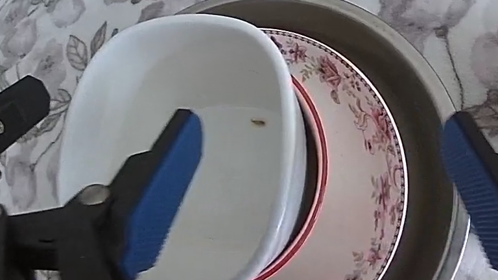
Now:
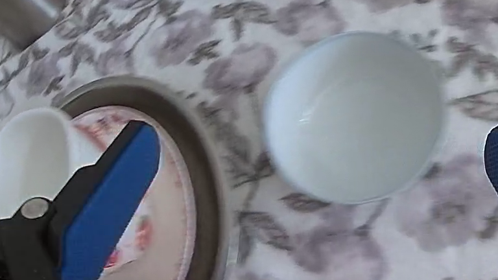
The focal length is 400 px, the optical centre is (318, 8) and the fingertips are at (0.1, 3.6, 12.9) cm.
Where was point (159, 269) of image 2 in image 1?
[326, 260]
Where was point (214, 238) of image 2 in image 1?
[421, 216]
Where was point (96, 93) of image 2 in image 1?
[245, 7]
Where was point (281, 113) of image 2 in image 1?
out of view
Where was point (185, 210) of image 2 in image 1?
[380, 181]
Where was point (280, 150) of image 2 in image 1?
out of view
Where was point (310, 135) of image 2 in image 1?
out of view
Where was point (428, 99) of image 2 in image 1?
out of view
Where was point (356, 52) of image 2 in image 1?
out of view
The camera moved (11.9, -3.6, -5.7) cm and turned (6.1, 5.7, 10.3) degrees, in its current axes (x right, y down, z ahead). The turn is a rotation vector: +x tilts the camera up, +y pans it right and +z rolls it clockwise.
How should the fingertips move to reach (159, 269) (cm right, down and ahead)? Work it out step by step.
In image 1: (326, 260)
Lens distortion: too large to triangulate
Depth ~ 21.7 cm
Right of the camera ~ -11.0 cm
Down from the camera ~ 18.1 cm
Offset = (right, down, depth) - fingertips = (-11.0, 18.1, 21.7) - (0.1, 3.6, 12.9) = (-11.1, 14.5, 8.8) cm
Is that point where the fingertips would close? no
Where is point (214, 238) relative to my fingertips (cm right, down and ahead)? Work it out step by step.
In image 1: (421, 216)
Lens distortion: too large to triangulate
Depth ~ 20.9 cm
Right of the camera ~ -6.4 cm
Down from the camera ~ 14.1 cm
Offset = (right, down, depth) - fingertips = (-6.4, 14.1, 20.9) - (0.1, 3.6, 12.9) = (-6.5, 10.5, 8.0) cm
Is that point where the fingertips would close? no
